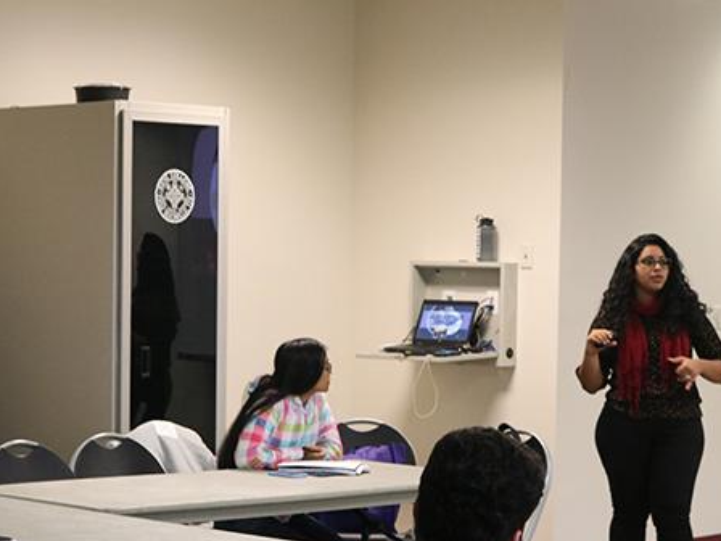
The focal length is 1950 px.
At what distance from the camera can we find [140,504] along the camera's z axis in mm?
5943

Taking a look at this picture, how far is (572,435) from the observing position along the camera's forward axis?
30.9 feet

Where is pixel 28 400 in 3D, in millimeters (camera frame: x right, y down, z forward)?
(-1449, 565, 8443)

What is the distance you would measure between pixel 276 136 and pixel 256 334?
100 cm

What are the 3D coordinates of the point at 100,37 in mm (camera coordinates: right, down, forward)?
(-1206, -1080, 9017)

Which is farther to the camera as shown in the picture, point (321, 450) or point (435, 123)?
point (435, 123)

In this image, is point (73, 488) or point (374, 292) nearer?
point (73, 488)

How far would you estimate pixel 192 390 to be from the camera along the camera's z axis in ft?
27.7

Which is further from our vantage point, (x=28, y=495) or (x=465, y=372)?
(x=465, y=372)

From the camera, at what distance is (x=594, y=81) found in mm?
9461

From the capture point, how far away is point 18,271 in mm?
8470

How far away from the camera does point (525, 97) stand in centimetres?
945

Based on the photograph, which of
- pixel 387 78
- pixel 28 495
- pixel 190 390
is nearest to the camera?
pixel 28 495

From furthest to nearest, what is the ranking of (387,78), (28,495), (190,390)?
(387,78) → (190,390) → (28,495)

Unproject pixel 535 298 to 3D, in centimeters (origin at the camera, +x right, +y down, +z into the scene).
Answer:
(84, 14, 938)

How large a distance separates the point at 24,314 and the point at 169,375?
696 mm

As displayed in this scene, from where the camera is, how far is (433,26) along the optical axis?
986 cm

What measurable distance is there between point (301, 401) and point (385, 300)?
9.90 feet

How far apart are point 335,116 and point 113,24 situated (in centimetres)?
152

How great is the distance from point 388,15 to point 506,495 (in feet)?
24.2

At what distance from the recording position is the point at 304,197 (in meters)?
9.98

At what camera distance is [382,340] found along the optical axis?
10088mm

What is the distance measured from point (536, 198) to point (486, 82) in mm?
661
